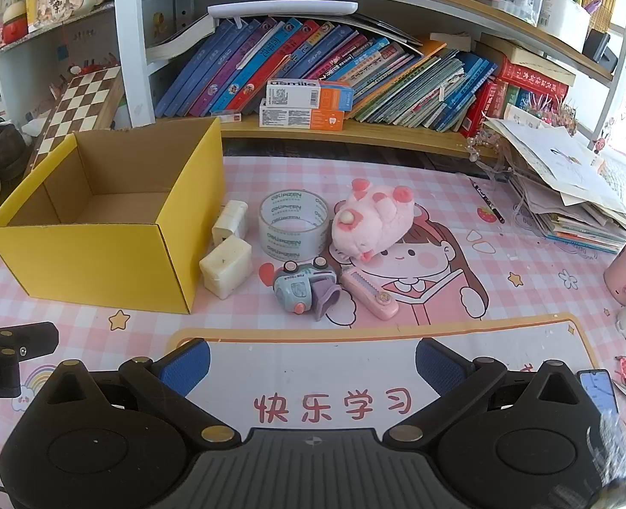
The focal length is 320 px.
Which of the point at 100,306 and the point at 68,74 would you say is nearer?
the point at 100,306

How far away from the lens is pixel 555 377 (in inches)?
2.69

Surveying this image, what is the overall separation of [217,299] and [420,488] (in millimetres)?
303

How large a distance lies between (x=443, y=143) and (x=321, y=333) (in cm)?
46.3

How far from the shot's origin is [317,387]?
0.864 feet

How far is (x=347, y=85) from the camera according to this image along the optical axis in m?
0.50

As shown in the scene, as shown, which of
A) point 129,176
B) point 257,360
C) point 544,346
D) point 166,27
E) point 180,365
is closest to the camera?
point 180,365

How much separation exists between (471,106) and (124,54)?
0.66 m

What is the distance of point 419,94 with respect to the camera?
1.759 feet

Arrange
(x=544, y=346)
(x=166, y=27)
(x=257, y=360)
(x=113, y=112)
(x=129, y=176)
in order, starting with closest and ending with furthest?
(x=257, y=360)
(x=544, y=346)
(x=129, y=176)
(x=113, y=112)
(x=166, y=27)

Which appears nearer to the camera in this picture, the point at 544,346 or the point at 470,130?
the point at 544,346

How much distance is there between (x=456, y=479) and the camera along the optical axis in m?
0.04

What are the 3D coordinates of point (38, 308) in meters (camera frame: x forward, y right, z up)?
(0.276, -0.333, -0.062)

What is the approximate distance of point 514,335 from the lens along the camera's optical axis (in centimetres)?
31.2

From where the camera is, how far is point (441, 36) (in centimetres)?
50.3

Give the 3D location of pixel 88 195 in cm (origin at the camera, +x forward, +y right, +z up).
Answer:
(41.3, -35.9, 9.7)

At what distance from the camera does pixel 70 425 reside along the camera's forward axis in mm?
46

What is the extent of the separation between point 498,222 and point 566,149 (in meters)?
0.26

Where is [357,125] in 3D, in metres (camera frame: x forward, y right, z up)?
(0.564, 0.084, 0.242)

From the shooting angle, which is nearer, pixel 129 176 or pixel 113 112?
pixel 129 176

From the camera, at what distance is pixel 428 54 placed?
1.527ft

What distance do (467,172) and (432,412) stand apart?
2.375 ft

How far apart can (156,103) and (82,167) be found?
0.712 ft
